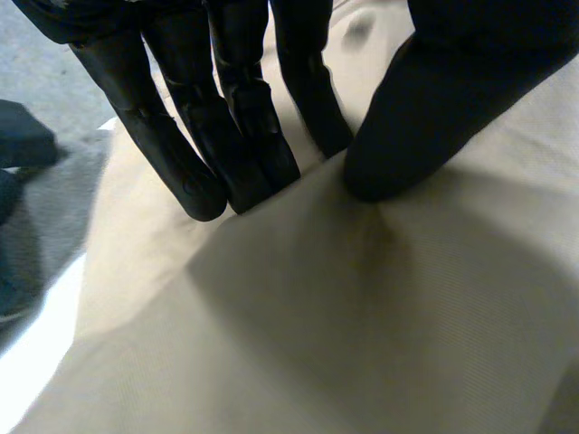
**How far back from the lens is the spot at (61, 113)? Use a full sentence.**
Measured from the camera, the spot at (61, 113) is 619 millimeters away.

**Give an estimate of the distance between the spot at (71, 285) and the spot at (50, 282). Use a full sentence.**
distance from the spot at (71, 285) to the spot at (50, 282) is roughly 21 millimeters

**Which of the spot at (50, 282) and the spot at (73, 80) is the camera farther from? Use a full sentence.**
Depth comparison of the spot at (50, 282) and the spot at (73, 80): the farther is the spot at (73, 80).

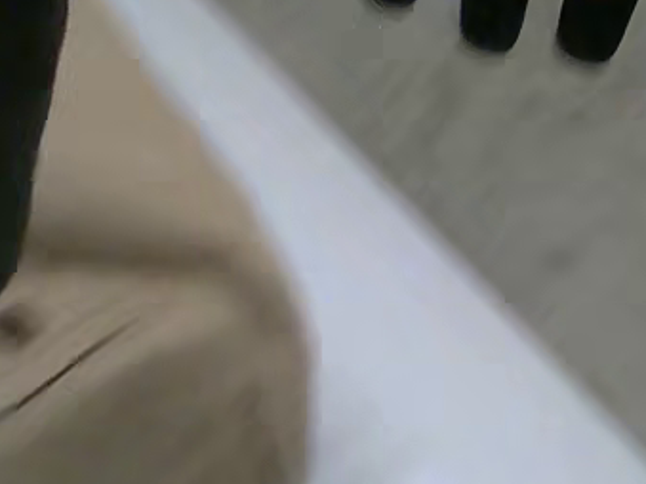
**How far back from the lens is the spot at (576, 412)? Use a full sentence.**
Measured from the camera, the spot at (576, 412) is 617 millimeters away.

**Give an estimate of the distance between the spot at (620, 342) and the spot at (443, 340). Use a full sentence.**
distance from the spot at (620, 342) to the spot at (443, 340) is roughly 188 millimeters

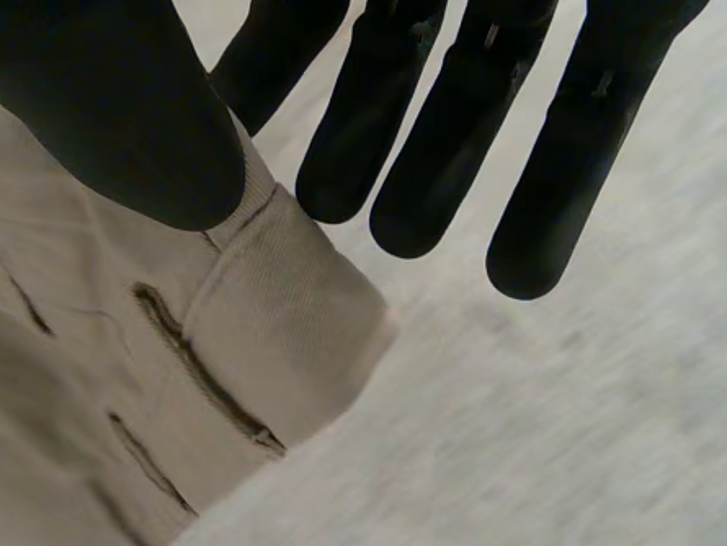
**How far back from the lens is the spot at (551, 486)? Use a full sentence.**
Measured from the camera, the spot at (551, 486) is 548 millimeters away.

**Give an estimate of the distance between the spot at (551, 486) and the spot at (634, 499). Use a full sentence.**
distance from the spot at (551, 486) to the spot at (634, 499) is roughly 67 millimeters

